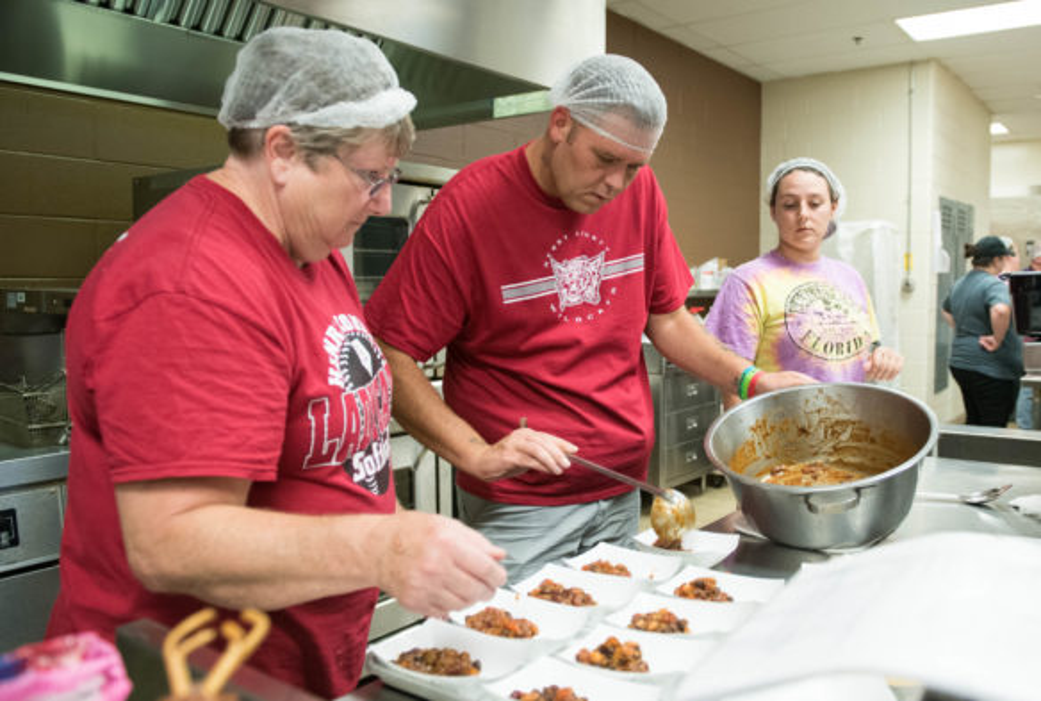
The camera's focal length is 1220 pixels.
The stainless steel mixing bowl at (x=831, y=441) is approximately 41 cm in width.
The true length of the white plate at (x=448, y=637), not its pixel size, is 24 cm.
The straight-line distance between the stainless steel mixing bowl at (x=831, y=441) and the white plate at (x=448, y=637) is 97 cm.
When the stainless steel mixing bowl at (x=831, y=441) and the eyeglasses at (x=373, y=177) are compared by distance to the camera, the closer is the eyeglasses.
